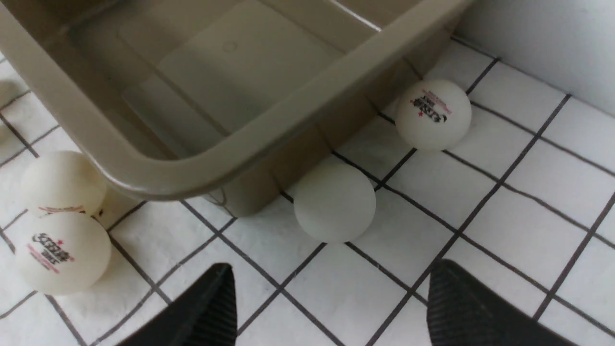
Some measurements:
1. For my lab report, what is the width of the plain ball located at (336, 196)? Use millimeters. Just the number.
41
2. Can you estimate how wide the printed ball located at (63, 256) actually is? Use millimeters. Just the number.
37
